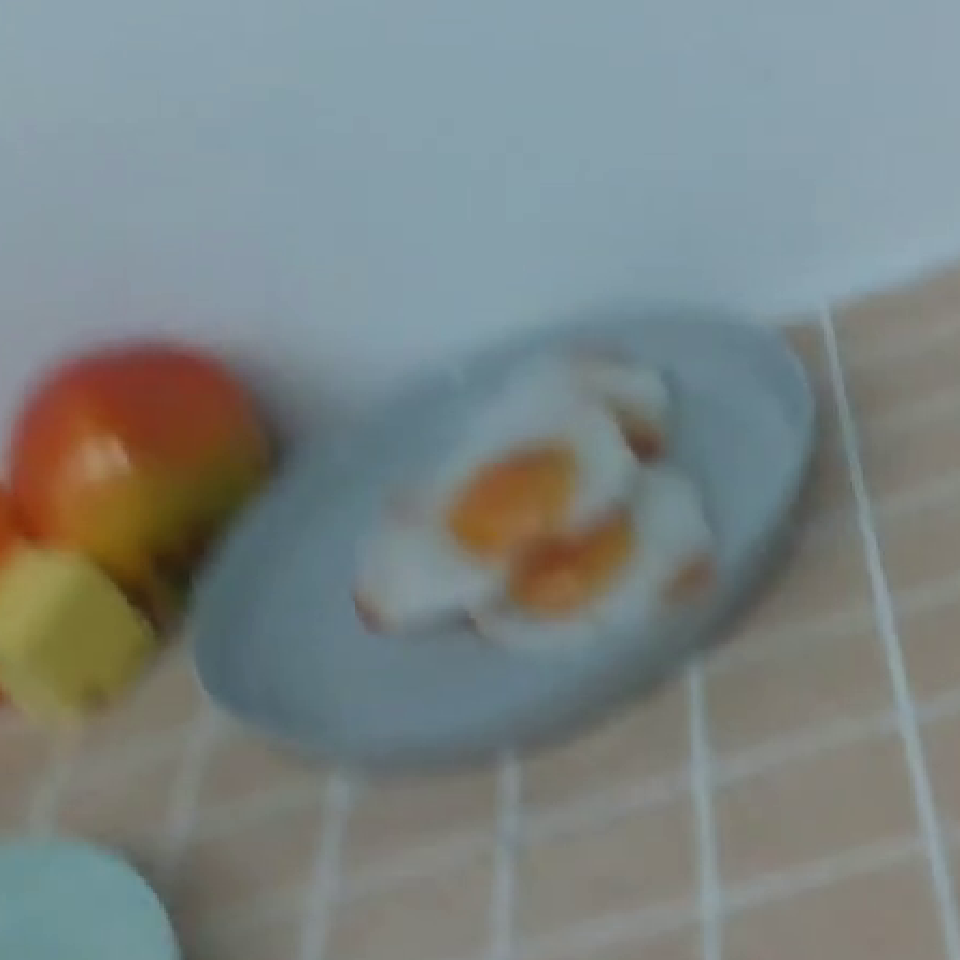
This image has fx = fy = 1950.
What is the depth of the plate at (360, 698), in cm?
52.5
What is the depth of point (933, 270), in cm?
58.4
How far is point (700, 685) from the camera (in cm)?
46.6
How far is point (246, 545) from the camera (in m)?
0.58
